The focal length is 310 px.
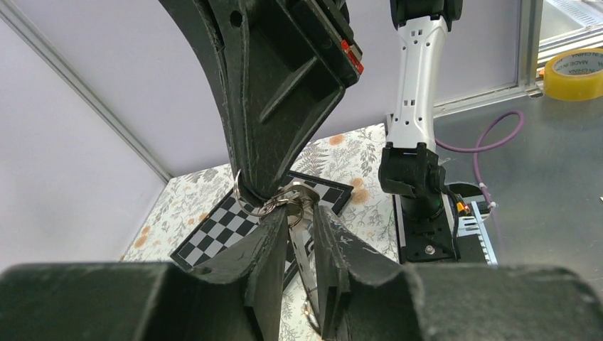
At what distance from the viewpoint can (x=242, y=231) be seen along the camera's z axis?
656 millimetres

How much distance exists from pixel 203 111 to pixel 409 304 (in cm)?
87.2

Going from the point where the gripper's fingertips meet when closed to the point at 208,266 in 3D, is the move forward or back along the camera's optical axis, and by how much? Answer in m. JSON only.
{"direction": "back", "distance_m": 0.074}

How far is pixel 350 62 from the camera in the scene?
161 millimetres

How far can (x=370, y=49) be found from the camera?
2.179ft

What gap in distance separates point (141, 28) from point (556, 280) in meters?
0.85

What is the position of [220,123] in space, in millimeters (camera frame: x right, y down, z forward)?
(-231, -140, 859)

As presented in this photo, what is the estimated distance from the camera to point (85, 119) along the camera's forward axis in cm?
81.7

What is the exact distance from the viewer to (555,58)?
60.0 cm

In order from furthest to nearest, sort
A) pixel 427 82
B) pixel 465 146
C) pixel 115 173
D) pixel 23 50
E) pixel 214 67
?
1. pixel 115 173
2. pixel 23 50
3. pixel 465 146
4. pixel 427 82
5. pixel 214 67

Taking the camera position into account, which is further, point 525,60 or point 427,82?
point 525,60

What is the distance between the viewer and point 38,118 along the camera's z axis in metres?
0.71

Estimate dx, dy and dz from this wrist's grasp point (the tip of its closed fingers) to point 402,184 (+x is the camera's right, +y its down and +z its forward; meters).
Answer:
(0.144, -0.004, 0.285)

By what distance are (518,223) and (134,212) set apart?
0.94m

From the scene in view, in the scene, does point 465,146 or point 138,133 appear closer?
point 465,146

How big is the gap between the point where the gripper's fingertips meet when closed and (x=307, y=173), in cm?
59.0

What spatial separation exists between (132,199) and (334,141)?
2.043 ft

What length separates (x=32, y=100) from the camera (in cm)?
71.1

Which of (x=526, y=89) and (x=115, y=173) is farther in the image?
(x=115, y=173)

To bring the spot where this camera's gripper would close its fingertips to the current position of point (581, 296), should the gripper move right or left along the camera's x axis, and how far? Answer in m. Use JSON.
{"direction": "right", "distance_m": 0.032}

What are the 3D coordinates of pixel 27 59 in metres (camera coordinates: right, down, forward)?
(-0.653, -0.272, 0.717)

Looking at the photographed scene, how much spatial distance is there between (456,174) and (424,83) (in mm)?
221

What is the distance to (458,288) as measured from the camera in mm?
32

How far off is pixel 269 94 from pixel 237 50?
0.078 feet

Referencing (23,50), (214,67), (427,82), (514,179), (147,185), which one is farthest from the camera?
(147,185)

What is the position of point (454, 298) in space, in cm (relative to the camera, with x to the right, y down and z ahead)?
(1.6, 1.3, 3.1)

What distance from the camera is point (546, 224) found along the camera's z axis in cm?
43.6
